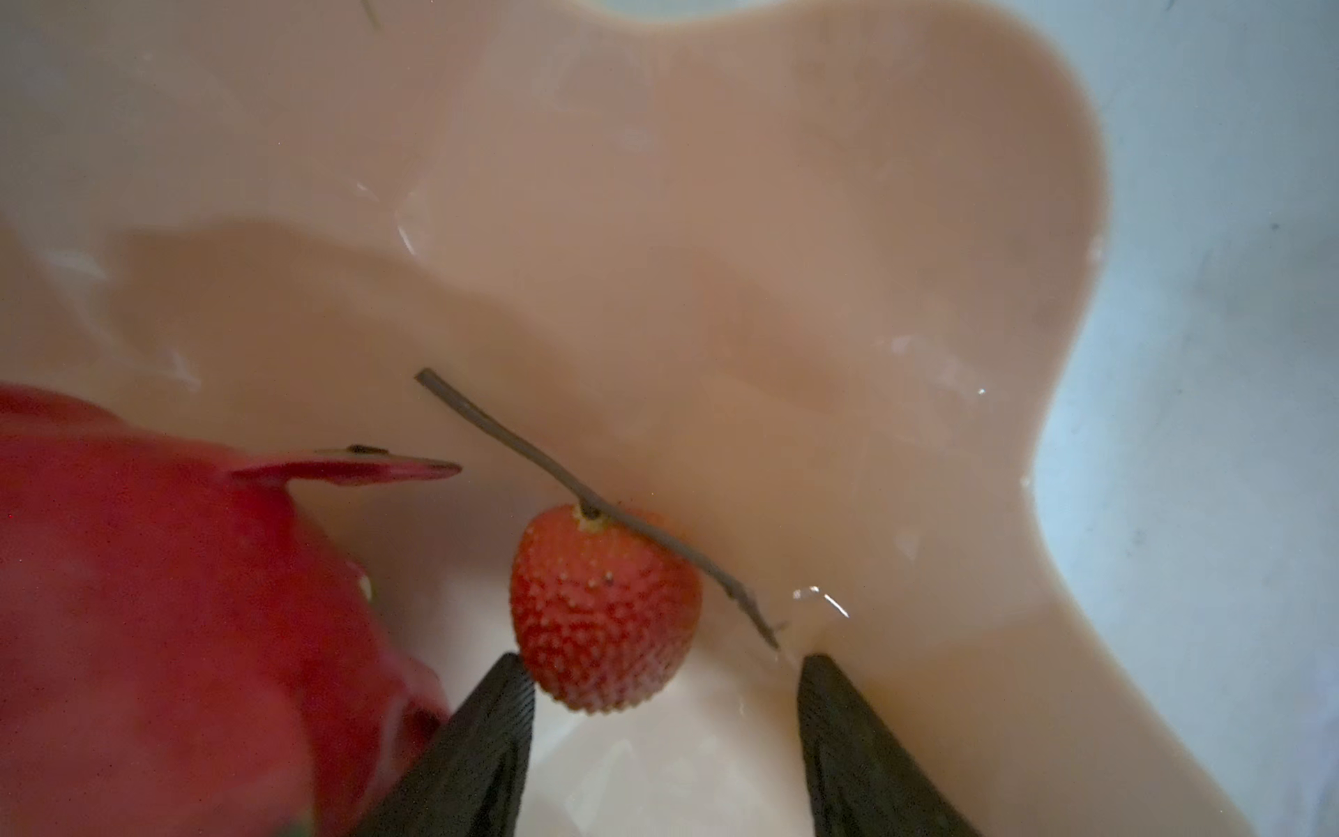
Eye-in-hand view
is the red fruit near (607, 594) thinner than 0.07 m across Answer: Yes
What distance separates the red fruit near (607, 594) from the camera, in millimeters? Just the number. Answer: 90
